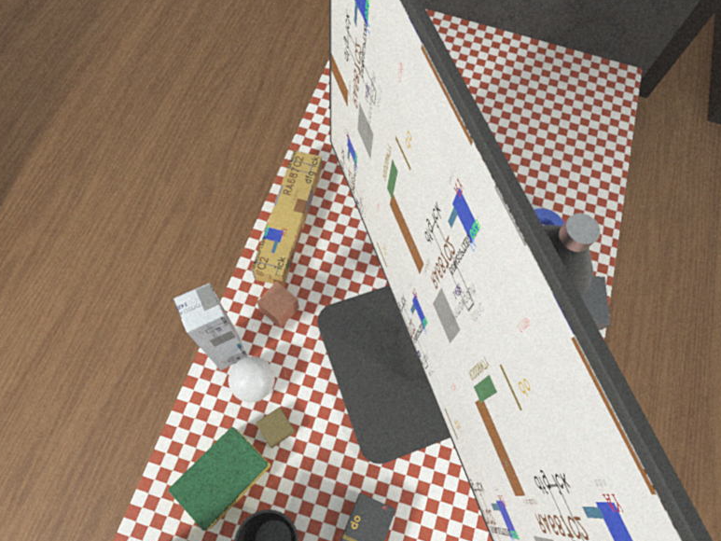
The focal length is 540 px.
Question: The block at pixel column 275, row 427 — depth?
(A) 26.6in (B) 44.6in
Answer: A

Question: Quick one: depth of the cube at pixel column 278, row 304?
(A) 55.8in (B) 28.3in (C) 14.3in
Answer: B

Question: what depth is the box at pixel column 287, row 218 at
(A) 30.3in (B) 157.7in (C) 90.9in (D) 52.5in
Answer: A

